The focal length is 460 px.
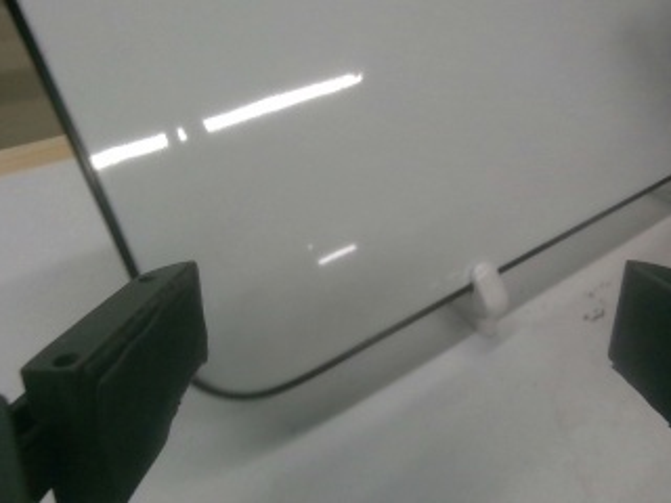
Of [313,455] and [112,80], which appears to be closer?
[112,80]

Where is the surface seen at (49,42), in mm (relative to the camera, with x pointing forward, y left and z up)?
(144, 88, 64)

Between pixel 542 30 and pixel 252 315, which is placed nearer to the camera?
pixel 252 315

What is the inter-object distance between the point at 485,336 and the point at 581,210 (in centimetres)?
8.0

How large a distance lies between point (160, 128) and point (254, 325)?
7.4cm

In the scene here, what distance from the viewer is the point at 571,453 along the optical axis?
0.16 m

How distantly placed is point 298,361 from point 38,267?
181 millimetres

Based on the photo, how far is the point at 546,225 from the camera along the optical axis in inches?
8.23

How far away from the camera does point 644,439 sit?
0.17 metres

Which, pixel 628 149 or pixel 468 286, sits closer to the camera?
pixel 468 286

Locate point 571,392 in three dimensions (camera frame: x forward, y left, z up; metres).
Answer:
(0.182, -0.098, -0.059)

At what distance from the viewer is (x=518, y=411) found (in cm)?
17.8

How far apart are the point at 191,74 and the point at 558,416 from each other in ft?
0.62

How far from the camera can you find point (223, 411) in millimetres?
187

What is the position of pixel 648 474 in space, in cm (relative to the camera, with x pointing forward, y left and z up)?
(15.6, -11.3, -8.1)

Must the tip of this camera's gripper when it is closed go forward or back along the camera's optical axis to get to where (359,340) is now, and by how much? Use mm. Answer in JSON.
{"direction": "forward", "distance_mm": 62}

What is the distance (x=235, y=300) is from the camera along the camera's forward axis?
0.16m

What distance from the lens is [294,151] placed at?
0.557 ft

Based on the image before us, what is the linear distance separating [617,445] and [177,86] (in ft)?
0.68

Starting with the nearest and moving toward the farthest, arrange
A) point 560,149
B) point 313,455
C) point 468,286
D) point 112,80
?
1. point 112,80
2. point 313,455
3. point 468,286
4. point 560,149

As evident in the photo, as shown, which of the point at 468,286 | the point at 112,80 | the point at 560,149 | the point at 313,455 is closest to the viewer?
the point at 112,80

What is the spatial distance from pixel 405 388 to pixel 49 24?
179 mm

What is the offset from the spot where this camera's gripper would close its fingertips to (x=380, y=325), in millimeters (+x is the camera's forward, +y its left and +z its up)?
(65, -2, -22)

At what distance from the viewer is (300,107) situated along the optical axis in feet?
0.56

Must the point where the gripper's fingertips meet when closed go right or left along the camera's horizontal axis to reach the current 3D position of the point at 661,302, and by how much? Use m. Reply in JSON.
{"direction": "right", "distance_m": 0.042}

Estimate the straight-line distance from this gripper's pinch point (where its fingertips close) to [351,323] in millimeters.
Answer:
65

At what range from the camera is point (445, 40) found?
196 mm
